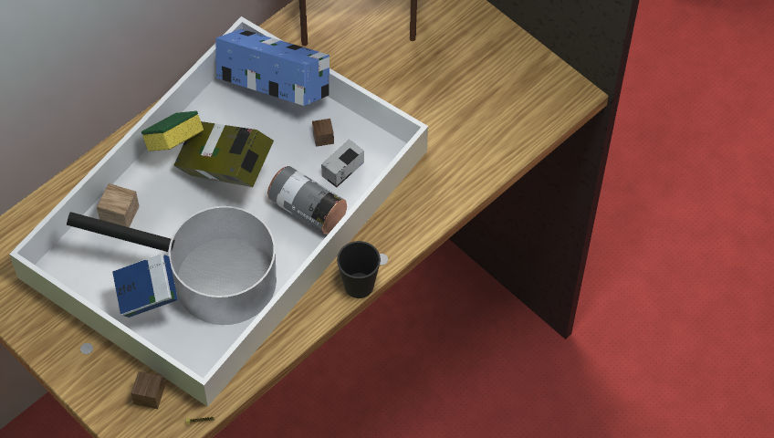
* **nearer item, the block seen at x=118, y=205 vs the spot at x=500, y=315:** the block seen at x=118, y=205
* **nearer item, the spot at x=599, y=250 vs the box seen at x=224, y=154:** the box seen at x=224, y=154
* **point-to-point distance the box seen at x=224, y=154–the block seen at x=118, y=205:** 20 cm
